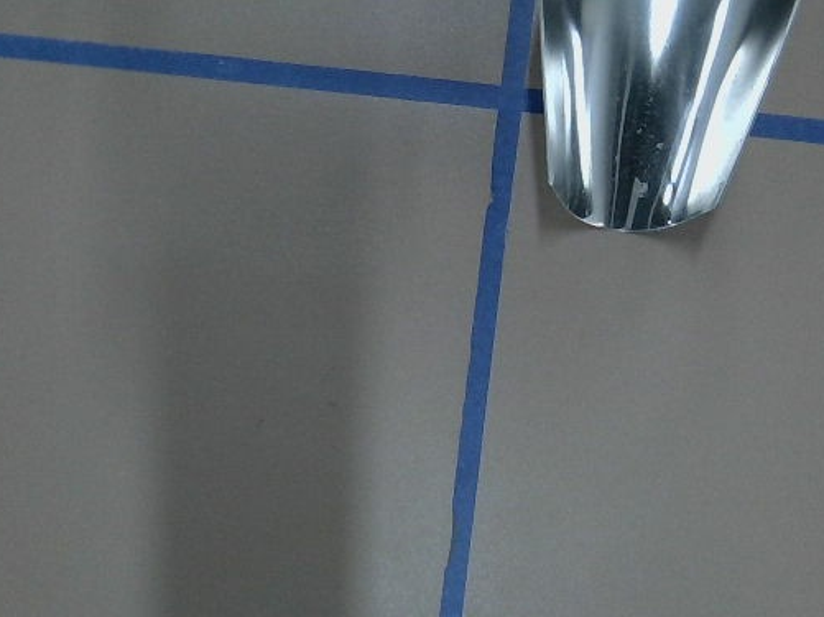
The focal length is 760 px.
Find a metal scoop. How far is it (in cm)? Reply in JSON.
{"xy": [665, 37], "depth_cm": 29.3}
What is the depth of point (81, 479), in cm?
33.7
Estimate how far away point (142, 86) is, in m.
0.32
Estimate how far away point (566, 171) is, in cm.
30.9
